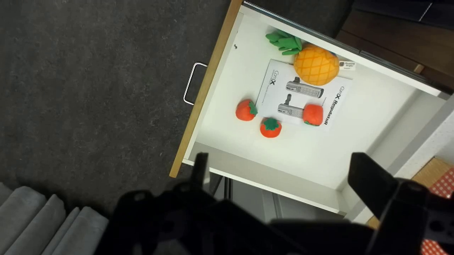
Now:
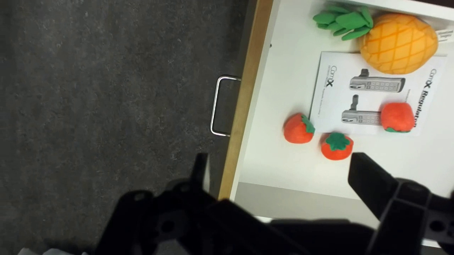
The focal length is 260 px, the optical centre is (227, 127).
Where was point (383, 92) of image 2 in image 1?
[308, 96]
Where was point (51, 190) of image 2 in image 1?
[32, 132]
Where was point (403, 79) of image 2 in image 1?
[322, 89]
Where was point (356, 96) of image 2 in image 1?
[289, 95]
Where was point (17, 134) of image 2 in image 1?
[9, 74]
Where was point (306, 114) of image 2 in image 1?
[254, 101]
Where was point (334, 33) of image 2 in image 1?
[279, 48]
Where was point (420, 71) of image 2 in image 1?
[332, 86]
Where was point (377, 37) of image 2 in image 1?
[302, 57]
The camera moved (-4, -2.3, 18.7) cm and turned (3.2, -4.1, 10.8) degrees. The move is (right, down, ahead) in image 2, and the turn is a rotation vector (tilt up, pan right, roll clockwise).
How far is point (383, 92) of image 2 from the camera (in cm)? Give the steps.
Match in image 1: (308, 96)
Lens distortion: small
With the camera's turn undone = (308, 96) rotated by (-3.2, 4.1, -10.8) degrees = (322, 93)
Parallax in x = 322 - 383 = -61 px
Pixels from centre = 322 - 227 = 95 px
Depth = (focal length * move right - pixels from centre * move ahead) / parallax = (260 * (-4) - 95 * 18.7) / (-61) = (-1040 - 1776.5) / (-61) = -2816.5 / (-61) = 46.2 cm
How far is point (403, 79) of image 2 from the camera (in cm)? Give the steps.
Match in image 1: (322, 89)
Lens distortion: small
With the camera's turn undone = (322, 89) rotated by (-3.2, 4.1, -10.8) degrees = (335, 84)
Parallax in x = 335 - 403 = -68 px
Pixels from centre = 335 - 227 = 108 px
Depth = (focal length * move right - pixels from centre * move ahead) / parallax = (260 * (-4) - 108 * 18.7) / (-68) = (-1040 - 2019.6) / (-68) = -3059.6 / (-68) = 45.0 cm
